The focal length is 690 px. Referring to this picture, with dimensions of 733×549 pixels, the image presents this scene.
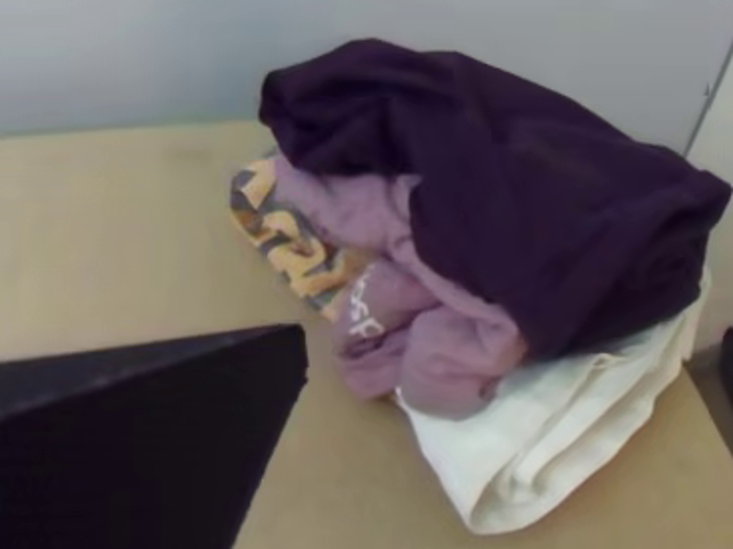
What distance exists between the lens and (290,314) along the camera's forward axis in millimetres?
445

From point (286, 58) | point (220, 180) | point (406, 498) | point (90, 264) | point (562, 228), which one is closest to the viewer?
point (562, 228)

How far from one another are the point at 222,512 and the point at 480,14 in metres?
0.595

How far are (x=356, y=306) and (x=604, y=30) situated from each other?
0.454 meters

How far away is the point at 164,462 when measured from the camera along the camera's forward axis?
0.076 m

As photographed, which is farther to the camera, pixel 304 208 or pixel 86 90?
pixel 86 90

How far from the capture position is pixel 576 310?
11.53 inches

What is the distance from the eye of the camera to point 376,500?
0.367 metres

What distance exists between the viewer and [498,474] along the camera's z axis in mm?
317

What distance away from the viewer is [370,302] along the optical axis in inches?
14.48

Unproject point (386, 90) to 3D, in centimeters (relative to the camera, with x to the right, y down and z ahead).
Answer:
(0.9, -9.6, 35.4)

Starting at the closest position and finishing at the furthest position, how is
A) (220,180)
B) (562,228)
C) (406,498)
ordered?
(562,228)
(406,498)
(220,180)

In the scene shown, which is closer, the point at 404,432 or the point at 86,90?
the point at 404,432

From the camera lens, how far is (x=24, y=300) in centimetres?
43.5

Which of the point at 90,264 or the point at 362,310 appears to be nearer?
the point at 362,310

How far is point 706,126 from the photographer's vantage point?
2.593 ft

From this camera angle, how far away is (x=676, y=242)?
312mm

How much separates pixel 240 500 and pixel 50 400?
0.041 metres

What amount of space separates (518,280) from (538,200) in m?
0.039

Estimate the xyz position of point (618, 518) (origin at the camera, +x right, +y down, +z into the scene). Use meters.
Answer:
(0.136, 0.145, 0.360)

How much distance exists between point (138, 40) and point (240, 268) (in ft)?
0.774

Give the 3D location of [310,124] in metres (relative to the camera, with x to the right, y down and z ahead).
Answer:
(-0.033, -0.083, 0.380)

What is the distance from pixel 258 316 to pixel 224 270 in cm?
4.6
